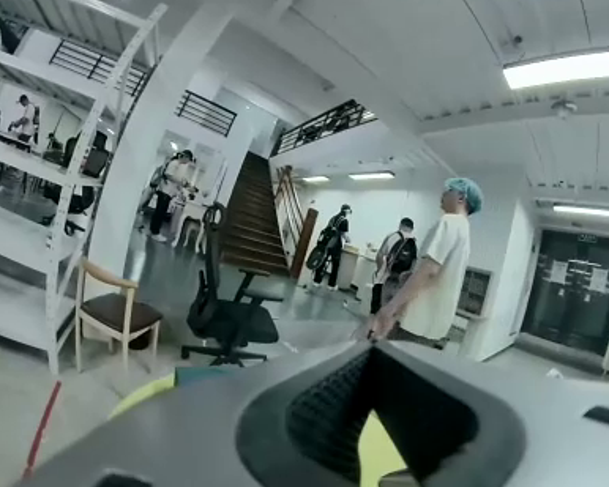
Which one's nearer, pixel (248, 347) or pixel (205, 289)?

pixel (205, 289)

Tell me if pixel (564, 311) is farther away than pixel (444, 256). (Y/N)

Y

How far from the camera would you say pixel (483, 169) is? Answer in m.

~2.66 metres

hey which is further back, pixel (172, 306) or pixel (470, 219)

pixel (470, 219)

How far is pixel (483, 169) from pixel (172, 306)? Answer in m.

~4.04 metres

Could you work out the distance between pixel (205, 289) and pixel (248, 347)? Answer in m.

~0.71 metres

